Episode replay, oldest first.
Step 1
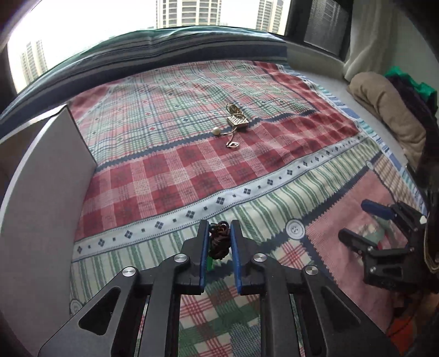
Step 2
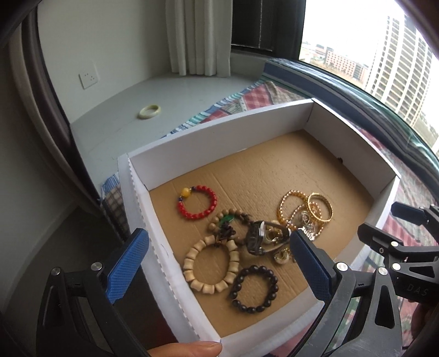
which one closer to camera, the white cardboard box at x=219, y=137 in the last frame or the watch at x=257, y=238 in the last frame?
the watch
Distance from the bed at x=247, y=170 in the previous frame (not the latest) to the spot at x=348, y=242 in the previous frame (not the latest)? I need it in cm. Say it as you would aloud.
fifteen centimetres
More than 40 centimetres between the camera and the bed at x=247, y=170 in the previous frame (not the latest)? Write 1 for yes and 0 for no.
0
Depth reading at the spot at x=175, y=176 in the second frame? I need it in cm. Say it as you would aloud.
thirty-two centimetres
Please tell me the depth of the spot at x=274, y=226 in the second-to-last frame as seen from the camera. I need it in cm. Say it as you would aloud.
sixteen centimetres
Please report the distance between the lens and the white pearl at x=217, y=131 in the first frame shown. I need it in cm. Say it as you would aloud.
twenty-three centimetres
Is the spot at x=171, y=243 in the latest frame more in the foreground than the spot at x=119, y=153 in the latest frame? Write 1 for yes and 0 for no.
1
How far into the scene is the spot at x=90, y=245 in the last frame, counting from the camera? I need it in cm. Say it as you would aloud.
eighty-four centimetres
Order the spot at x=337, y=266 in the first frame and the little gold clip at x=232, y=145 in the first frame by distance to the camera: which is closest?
the spot at x=337, y=266 in the first frame
